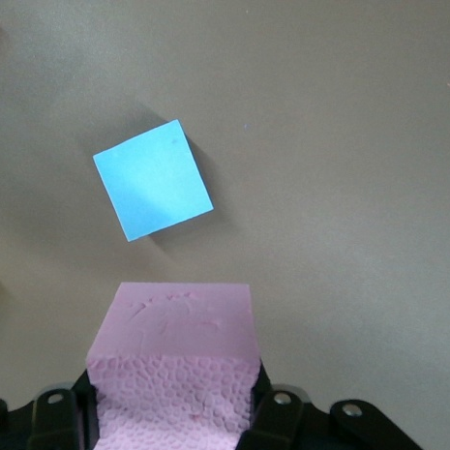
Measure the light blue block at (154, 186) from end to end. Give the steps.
Actual size ≈ 5.9 cm
Edge pixels: (135, 137), (170, 225)
Size in pixels = √((170 - 135)² + (225 - 137)²) = 95 px
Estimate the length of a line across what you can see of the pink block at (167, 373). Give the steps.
Actual size ≈ 5.7 cm
Edge pixels: (89, 373), (257, 373)
Size in pixels = 257 - 89 = 168 px
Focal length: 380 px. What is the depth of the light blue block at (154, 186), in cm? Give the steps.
Depth = focal length × actual size / size in pixels = 380 × 5.9 / 95 = 23.6 cm
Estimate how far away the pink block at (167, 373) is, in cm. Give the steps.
Depth = focal length × actual size / size in pixels = 380 × 5.7 / 168 = 12.9 cm
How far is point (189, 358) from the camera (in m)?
0.123
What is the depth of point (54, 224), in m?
0.301
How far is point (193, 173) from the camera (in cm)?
23.9
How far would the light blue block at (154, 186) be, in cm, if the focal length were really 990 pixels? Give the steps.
Depth = focal length × actual size / size in pixels = 990 × 5.9 / 95 = 61.5 cm
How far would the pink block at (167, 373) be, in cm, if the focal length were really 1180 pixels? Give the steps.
Depth = focal length × actual size / size in pixels = 1180 × 5.7 / 168 = 40.0 cm
